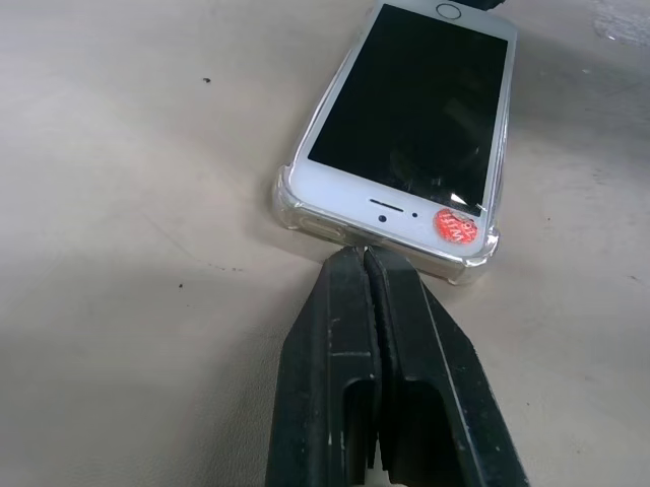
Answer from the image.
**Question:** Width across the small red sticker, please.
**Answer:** The real-world width of the small red sticker is close to 1.2 centimetres.

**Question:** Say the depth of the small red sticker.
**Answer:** Along the camera's viewing axis, the small red sticker is 10.8 centimetres out.

